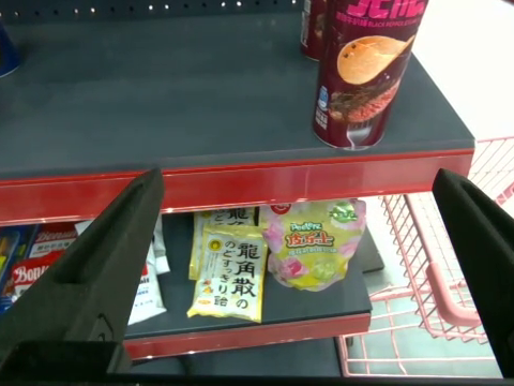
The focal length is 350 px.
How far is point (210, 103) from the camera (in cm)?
34.9
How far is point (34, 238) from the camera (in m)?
0.712
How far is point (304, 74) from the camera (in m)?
0.386
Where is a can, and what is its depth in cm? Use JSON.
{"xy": [372, 26], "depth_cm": 22.8}
